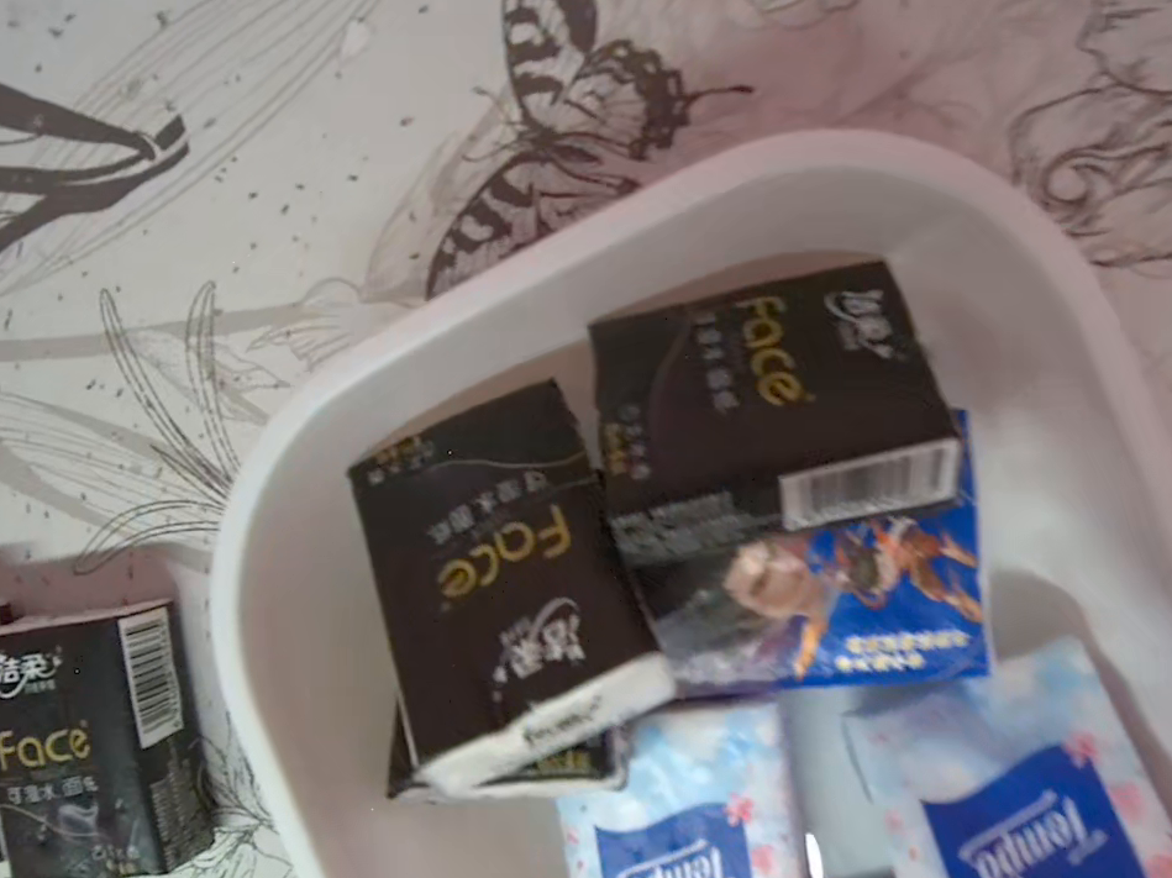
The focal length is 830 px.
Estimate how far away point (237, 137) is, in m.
0.212
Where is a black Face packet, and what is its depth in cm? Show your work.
Location: (525, 655)
Endpoints: (432, 426), (554, 751)
Size in pixels = sqrt((554 - 432)^2 + (751 - 426)^2) = 347 px
True size ≈ 6.5 cm
Distance = focal length * true size / size in pixels = 830 * 6.5 / 347 = 15.5 cm
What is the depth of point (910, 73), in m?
0.188
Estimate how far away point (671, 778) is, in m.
0.177
